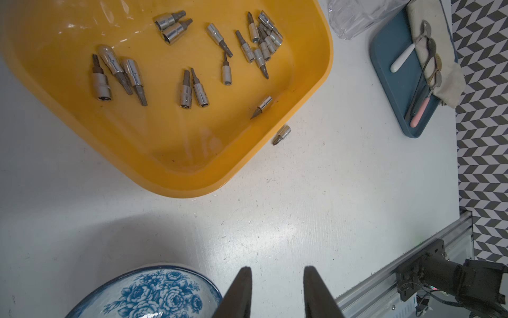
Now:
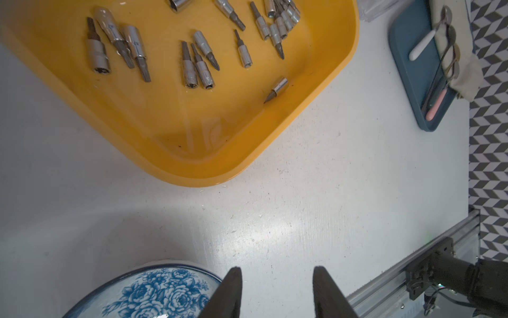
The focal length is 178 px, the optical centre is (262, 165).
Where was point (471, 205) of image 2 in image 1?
[462, 207]
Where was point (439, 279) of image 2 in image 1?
[429, 281]
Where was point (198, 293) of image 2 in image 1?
[191, 294]
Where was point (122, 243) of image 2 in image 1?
[122, 248]
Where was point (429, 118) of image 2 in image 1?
[413, 125]
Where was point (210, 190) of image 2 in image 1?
[202, 199]
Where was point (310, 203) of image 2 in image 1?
[297, 209]
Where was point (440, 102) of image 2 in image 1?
[423, 109]
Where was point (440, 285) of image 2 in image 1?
[432, 287]
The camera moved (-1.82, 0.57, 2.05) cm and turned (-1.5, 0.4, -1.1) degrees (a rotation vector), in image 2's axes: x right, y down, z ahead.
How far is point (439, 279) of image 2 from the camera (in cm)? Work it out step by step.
In image 1: (429, 281)
Lens distortion: small, but non-square pixels can throw off triangulation
Estimated depth ≈ 35.9 cm
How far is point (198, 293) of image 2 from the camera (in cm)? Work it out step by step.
In image 1: (191, 294)
Lens distortion: small, but non-square pixels can throw off triangulation
Estimated depth ≈ 17.1 cm
